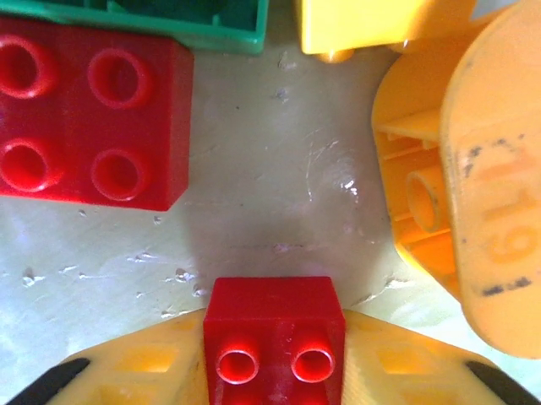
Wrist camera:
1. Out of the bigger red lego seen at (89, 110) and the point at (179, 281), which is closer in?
The bigger red lego seen at (89, 110)
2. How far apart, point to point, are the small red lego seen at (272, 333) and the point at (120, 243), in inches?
1.8 in
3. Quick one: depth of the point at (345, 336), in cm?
7.4 cm
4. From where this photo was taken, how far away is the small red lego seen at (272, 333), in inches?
2.9 in
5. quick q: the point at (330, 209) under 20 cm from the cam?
Yes
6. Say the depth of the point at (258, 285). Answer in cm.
8.7 cm
